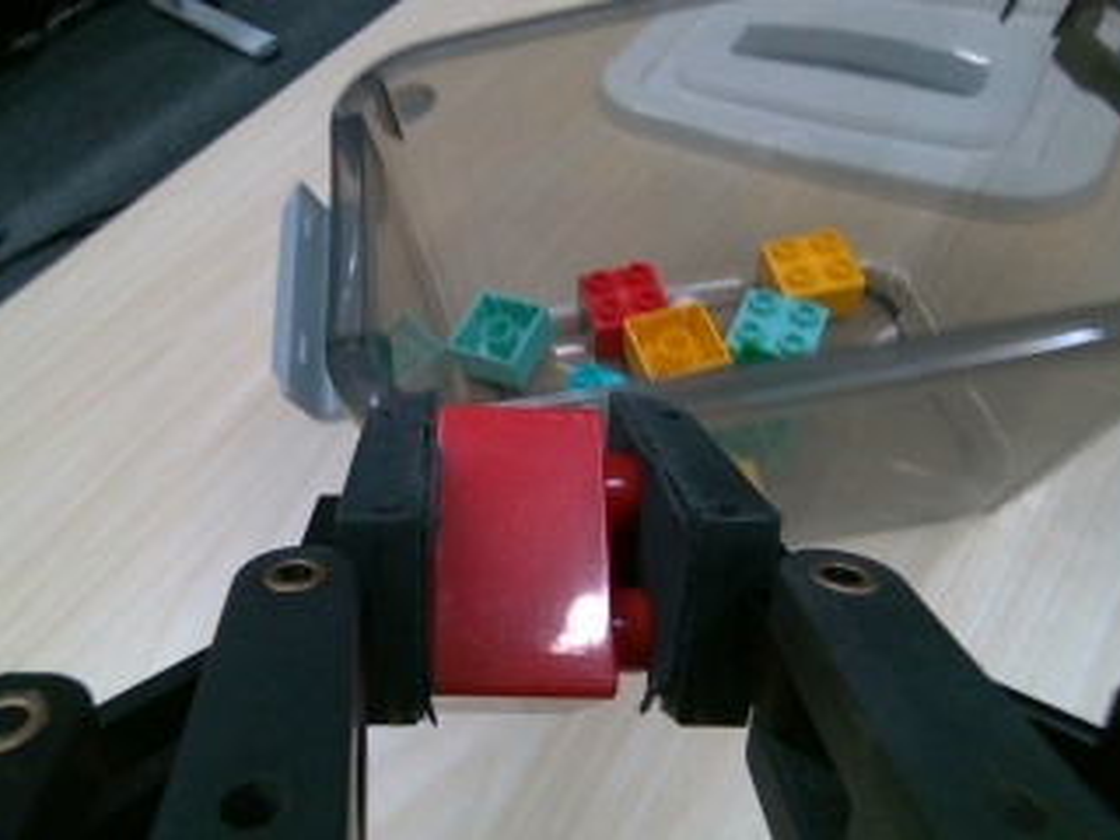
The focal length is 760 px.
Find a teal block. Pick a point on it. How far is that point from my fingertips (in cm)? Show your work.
Where the fingertips would meet: at (522, 470), depth ≈ 11.4 cm
Teal block: at (502, 337), depth ≈ 31.6 cm
Forward = object depth - fingertip depth = 31.6 - 11.4 = 20.2 cm
Right of the fingertips ≈ 0.9 cm
Down from the fingertips ≈ -4.2 cm
Distance = sqrt(forward^2 + right^2 + down^2) = sqrt(20.2^2 + 0.9^2 + (-4.2)^2) = 20.7 cm
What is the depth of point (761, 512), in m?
0.075
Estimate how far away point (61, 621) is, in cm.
30.2
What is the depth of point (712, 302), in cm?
33.0
